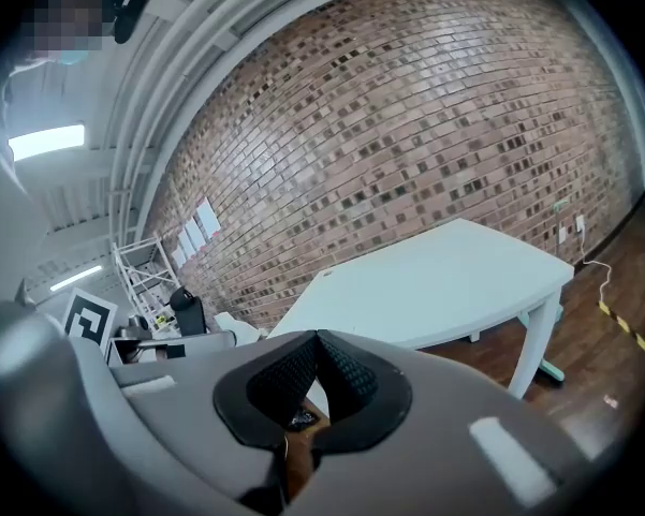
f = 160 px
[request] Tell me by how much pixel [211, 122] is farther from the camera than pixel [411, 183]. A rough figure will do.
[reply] Depth difference is 193 millimetres.
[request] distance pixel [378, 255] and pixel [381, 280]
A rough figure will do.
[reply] Approximately 238 millimetres.
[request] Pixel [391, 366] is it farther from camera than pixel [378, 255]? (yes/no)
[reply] No.
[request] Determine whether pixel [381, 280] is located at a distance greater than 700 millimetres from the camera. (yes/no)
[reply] No.
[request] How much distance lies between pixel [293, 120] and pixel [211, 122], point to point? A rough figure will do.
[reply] About 757 millimetres apart.
